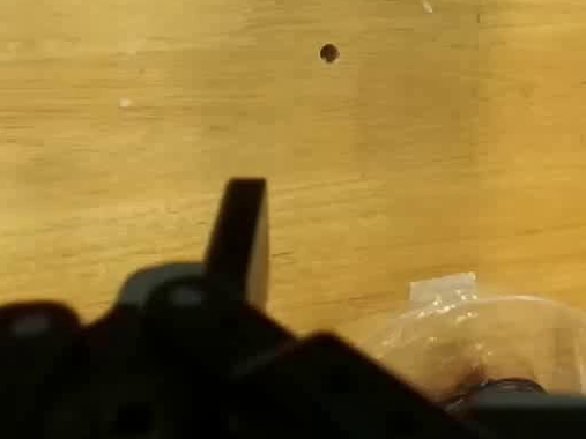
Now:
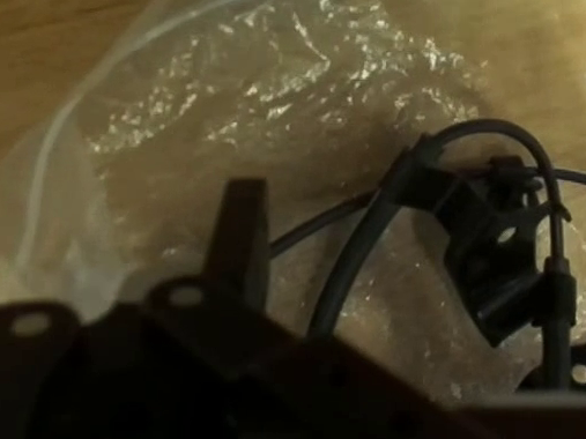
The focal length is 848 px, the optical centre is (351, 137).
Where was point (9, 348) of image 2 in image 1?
on the gripper
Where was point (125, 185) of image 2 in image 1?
hidden
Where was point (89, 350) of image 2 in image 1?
on the gripper
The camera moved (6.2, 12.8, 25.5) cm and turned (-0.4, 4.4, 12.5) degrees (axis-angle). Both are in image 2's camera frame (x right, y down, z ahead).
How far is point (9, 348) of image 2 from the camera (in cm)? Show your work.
Same point in image 1: it moves with the camera, so can't triangulate
Depth by eye ≈ 10.1 cm
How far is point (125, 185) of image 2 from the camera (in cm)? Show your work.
Same point in image 1: hidden, so can't triangulate
Depth by eye ≈ 24.5 cm
